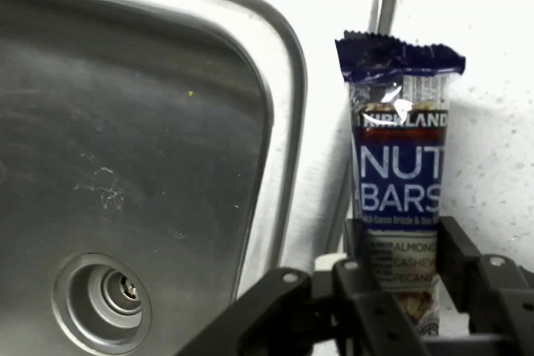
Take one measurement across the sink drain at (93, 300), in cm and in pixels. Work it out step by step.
Real span ≈ 11.1 cm
Edges: (57, 276), (145, 334)
Span in the image = √((145 - 57)² + (334 - 276)²) = 105 px
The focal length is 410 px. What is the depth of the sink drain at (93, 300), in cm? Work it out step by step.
Distance = focal length × real span / span in the image = 410 × 11.1 / 105 = 43.3 cm
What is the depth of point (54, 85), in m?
0.376
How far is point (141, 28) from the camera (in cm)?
34.0
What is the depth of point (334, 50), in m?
0.199
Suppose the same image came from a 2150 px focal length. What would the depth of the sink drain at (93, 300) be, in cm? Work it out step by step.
Distance = focal length × real span / span in the image = 2150 × 11.1 / 105 = 227.3 cm
